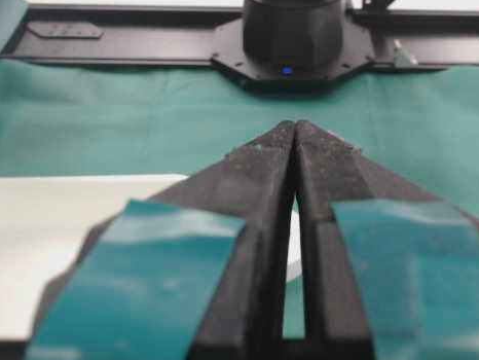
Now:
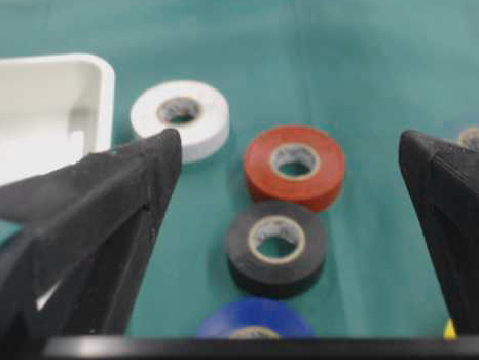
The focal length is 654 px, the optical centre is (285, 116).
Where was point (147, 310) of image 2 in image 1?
out of view
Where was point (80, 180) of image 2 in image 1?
on the gripper
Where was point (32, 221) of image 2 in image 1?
on the gripper
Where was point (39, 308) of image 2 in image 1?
on the gripper
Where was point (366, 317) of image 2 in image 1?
out of view
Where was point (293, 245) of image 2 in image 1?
out of view
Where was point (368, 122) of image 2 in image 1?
hidden
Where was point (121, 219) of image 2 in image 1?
on the gripper
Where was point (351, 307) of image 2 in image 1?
out of view
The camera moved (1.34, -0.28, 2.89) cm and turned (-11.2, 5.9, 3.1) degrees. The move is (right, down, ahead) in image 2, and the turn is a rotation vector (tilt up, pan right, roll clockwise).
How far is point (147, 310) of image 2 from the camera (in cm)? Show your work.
In image 1: out of view, so can't triangulate
Depth by eye ≈ 41.1 cm
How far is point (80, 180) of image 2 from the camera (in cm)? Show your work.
In image 1: it moves with the camera, so can't triangulate
Depth by eye ≈ 11.8 cm
